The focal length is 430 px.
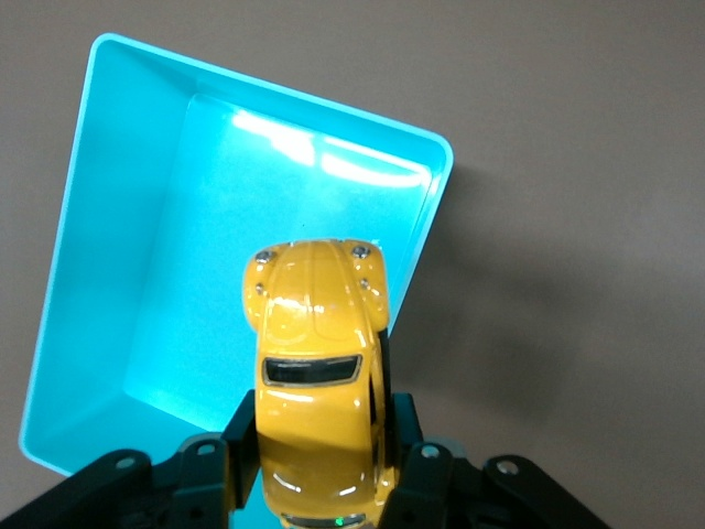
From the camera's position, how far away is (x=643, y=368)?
0.334m

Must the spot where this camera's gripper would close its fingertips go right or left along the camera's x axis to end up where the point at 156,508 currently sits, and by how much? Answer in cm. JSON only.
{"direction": "left", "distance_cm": 3.9}

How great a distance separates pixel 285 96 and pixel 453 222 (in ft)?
0.534

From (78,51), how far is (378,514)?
1.482 ft

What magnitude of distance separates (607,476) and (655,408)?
7.0 centimetres

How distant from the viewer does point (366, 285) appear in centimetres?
12.9

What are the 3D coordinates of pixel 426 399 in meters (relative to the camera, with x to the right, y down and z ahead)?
(0.062, 0.113, 0.371)

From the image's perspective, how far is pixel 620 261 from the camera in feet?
1.070

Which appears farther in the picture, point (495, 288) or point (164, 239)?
point (164, 239)

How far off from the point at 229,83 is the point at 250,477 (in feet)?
0.781

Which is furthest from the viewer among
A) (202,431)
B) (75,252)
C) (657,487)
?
(202,431)

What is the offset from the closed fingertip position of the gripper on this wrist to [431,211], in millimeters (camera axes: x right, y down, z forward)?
(55, -96, 87)

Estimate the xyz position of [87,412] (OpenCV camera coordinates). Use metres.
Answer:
(-0.241, 0.129, 0.380)

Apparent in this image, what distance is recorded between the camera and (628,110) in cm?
31.0

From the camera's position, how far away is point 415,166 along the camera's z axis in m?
0.343

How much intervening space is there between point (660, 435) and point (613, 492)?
0.061m

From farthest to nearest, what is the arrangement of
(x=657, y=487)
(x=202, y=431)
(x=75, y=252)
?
(x=202, y=431) → (x=657, y=487) → (x=75, y=252)

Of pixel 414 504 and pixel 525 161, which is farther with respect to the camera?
pixel 525 161

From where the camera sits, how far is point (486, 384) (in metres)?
0.359

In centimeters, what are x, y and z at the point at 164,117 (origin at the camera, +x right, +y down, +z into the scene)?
(-15.9, -12.6, 35.3)

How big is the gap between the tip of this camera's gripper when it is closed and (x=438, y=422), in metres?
0.235

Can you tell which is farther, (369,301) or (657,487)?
(657,487)

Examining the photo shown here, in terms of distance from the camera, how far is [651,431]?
340mm

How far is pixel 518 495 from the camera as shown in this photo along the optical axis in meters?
0.097

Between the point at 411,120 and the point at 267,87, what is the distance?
0.130 metres

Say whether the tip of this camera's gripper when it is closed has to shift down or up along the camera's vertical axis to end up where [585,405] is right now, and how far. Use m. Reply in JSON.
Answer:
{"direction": "down", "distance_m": 0.049}

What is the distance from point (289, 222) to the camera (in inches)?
14.56
